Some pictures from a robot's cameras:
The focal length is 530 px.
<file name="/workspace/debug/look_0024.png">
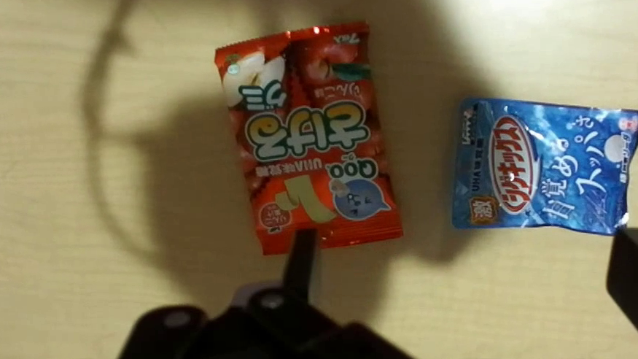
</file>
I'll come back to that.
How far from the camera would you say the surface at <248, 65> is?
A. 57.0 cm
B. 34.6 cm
B.
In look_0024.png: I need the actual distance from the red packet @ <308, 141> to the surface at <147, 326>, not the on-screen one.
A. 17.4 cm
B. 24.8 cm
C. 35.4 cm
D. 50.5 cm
B.
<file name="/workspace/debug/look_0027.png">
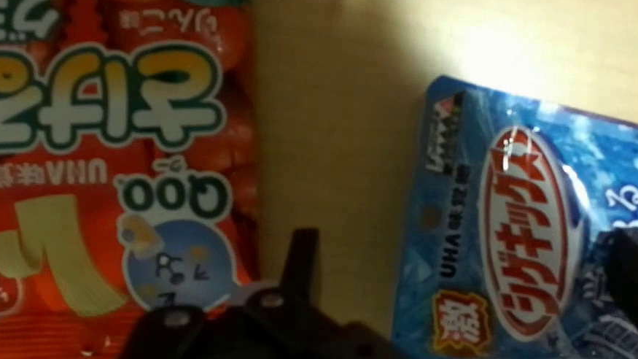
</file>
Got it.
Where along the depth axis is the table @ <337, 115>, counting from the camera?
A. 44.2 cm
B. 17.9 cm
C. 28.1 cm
B.
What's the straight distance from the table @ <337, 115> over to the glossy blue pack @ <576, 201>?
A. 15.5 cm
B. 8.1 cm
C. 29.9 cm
B.
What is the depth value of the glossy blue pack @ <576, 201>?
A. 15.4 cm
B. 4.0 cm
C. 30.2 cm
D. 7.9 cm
A.
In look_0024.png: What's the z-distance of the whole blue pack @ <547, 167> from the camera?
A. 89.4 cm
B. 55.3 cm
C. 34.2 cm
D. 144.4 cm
C.
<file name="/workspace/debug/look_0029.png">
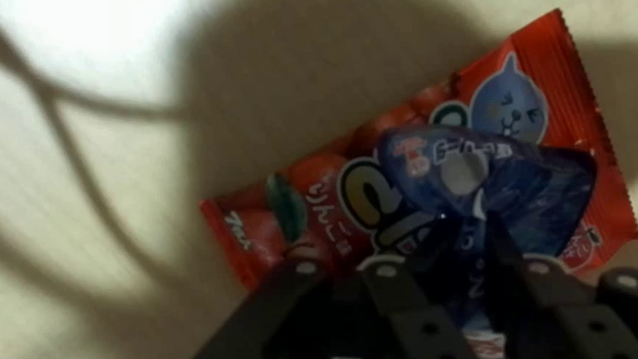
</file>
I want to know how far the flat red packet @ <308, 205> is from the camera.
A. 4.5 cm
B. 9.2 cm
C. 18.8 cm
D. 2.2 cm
C.
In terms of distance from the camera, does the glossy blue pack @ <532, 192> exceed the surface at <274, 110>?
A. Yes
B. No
B.
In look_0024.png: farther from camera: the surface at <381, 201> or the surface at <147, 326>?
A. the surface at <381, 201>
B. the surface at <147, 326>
A.
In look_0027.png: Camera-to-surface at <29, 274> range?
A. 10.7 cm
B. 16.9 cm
B.
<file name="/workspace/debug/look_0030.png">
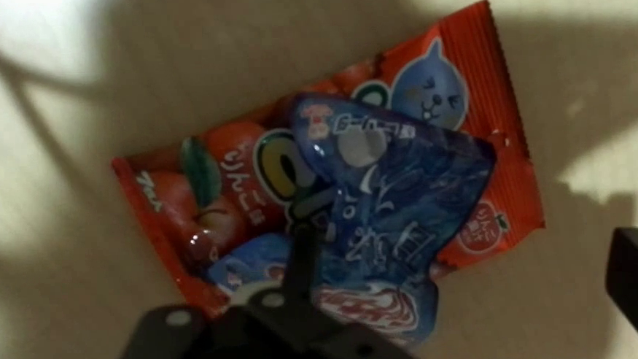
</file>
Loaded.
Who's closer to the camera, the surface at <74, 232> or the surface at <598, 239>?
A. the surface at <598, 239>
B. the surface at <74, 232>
B.
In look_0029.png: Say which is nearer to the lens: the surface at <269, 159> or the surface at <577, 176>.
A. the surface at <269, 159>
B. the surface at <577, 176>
B.
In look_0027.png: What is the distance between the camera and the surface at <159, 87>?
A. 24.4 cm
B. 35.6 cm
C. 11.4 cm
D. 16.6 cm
D.
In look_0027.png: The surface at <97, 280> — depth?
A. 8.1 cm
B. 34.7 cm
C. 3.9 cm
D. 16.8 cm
D.
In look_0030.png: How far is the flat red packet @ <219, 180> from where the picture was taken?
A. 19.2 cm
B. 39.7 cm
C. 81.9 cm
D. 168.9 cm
A.
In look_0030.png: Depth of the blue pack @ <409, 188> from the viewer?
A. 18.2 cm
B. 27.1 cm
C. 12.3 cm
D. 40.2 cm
A.
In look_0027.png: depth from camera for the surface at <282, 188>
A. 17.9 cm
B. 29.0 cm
A.
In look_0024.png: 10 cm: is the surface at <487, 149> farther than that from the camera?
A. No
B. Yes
B.
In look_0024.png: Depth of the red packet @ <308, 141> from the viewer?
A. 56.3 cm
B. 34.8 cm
B.
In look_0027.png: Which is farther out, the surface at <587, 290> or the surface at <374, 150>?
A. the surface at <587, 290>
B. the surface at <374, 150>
B.
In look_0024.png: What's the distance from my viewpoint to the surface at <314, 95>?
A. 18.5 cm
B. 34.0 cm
B.
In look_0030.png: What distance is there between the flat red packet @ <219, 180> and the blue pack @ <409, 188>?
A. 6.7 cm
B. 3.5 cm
A.
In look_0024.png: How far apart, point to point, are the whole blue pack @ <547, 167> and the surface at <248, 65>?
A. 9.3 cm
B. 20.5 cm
B.
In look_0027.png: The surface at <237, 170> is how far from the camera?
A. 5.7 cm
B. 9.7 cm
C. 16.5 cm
C.
